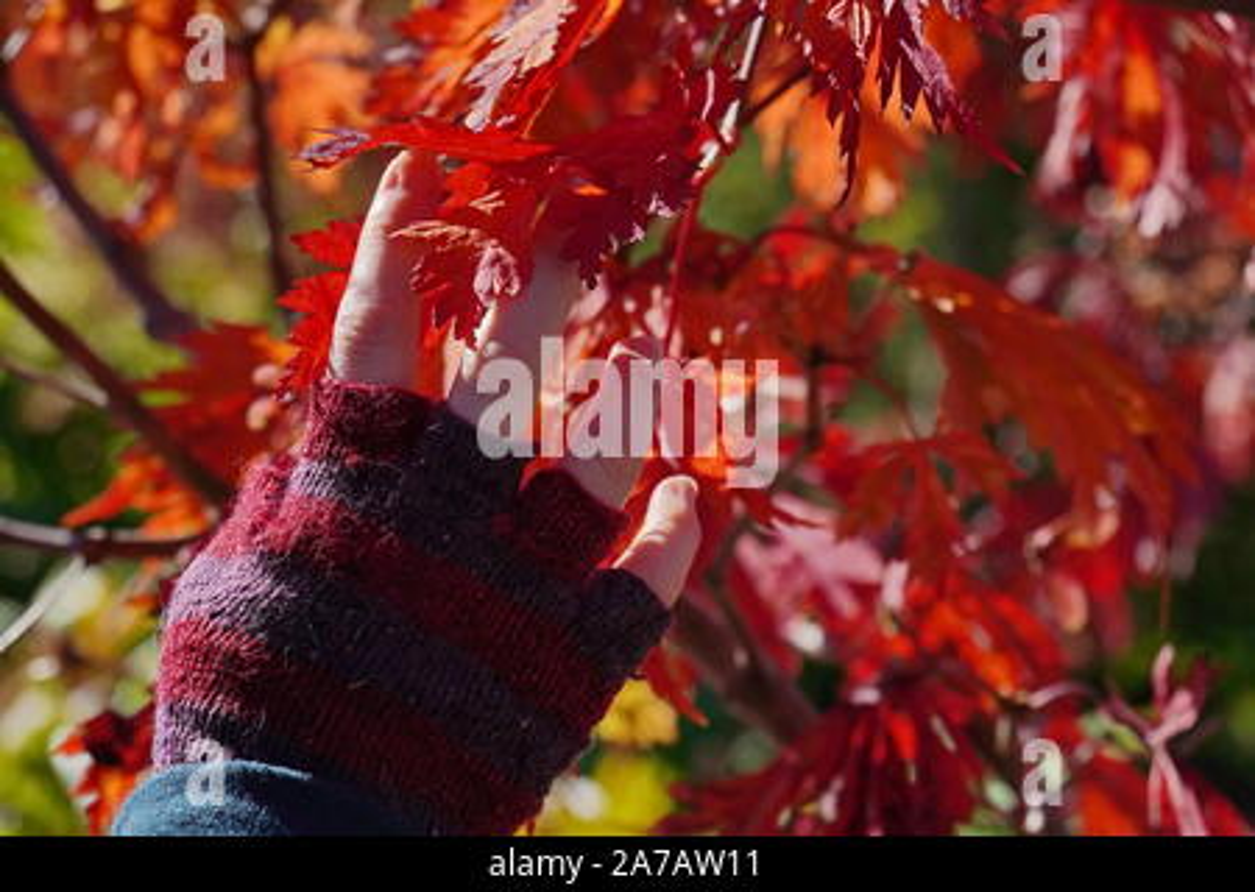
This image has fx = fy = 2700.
Input: how wide the fingerless glove @ (405, 617) is? Give it in centimeters.
Output: 9.5
Input: The fingerless glove @ (405, 617) is how far from the camera? Give it in centimeters.
Output: 51.1
